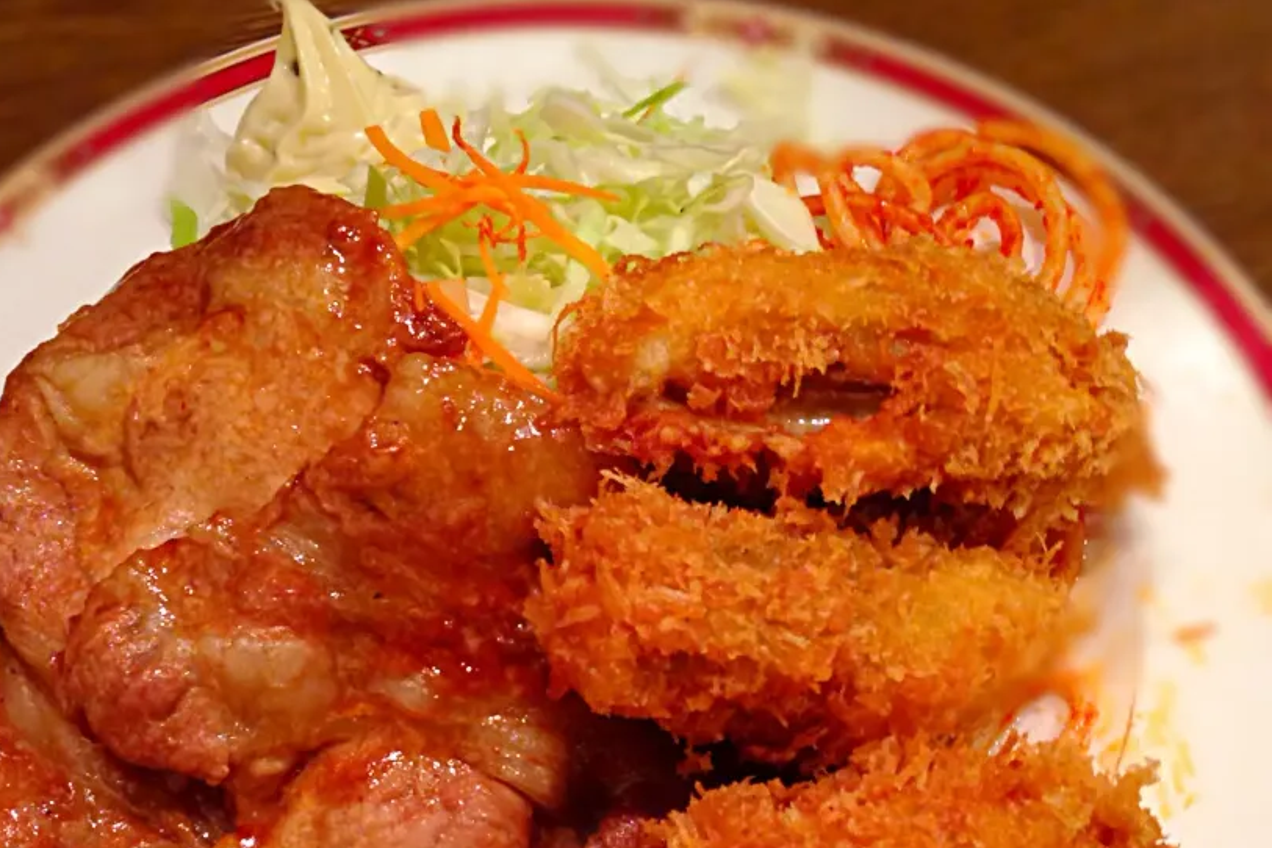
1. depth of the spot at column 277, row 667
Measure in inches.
11.5 inches
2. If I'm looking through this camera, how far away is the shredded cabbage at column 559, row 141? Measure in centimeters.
35.3 centimeters
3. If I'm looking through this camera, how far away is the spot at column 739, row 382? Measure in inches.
11.5 inches
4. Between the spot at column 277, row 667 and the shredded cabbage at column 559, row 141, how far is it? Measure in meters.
0.120 meters
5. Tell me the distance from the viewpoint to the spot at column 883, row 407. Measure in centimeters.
29.4 centimeters
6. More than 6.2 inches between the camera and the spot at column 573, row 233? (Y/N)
Y
